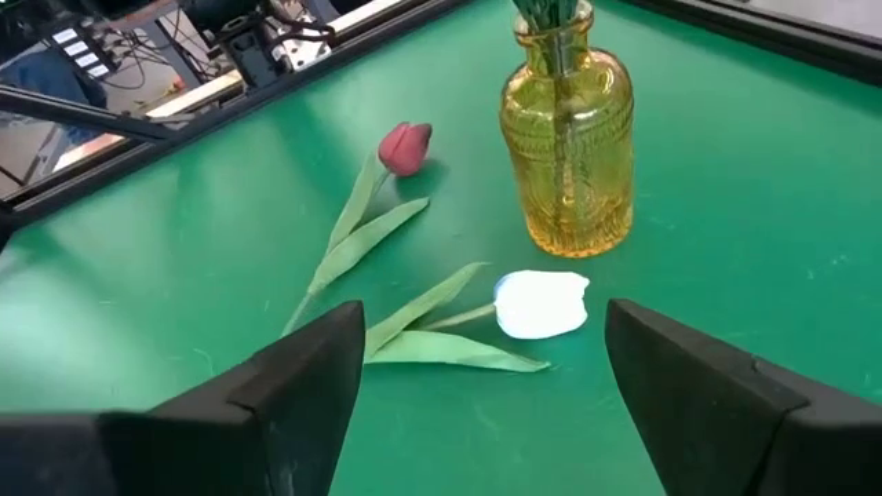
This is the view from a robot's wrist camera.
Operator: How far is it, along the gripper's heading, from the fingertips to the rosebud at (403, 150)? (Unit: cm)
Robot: The forward offset of the rosebud at (403, 150) from the gripper's fingertips along the gripper's axis is 24.6 centimetres.
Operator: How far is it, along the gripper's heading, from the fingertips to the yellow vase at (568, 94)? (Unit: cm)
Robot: The forward offset of the yellow vase at (568, 94) from the gripper's fingertips along the gripper's axis is 11.2 centimetres.
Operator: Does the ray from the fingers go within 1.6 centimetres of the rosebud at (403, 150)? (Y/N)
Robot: N
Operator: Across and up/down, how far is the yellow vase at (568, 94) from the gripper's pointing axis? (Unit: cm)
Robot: In the tool frame, pointing the fingers straight at the yellow vase at (568, 94) calls for a shift of 4.8 centimetres right and 5.0 centimetres up.
